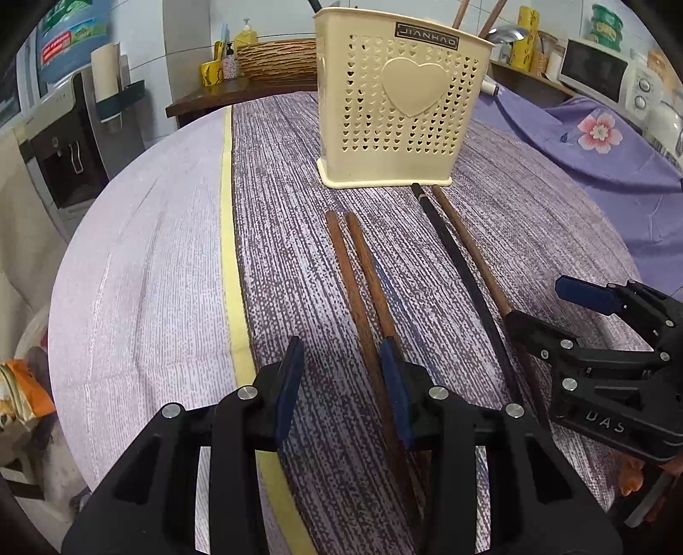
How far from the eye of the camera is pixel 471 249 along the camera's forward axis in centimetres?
18.0

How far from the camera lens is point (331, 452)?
0.319 feet

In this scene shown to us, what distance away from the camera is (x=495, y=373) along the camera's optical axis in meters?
0.121

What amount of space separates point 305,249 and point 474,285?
116mm

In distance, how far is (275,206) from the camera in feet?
0.665

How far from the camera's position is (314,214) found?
19.8 cm

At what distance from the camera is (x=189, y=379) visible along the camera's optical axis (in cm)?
11.2

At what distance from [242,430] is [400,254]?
145mm

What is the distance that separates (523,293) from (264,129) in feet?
1.195

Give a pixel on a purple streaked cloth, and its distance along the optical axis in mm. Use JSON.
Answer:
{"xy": [299, 265], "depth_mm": 165}

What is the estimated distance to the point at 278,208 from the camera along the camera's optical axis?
0.663 feet

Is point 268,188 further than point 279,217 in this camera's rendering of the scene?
Yes

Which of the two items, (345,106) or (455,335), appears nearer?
(455,335)

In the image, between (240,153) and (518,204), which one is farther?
(240,153)

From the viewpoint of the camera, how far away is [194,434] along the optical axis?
6.2cm

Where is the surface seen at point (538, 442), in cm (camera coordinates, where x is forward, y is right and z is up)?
(4.5, 5.3, -4.5)

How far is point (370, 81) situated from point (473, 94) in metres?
0.093

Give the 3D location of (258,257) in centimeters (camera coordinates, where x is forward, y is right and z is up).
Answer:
(16.7, -5.5, 1.2)
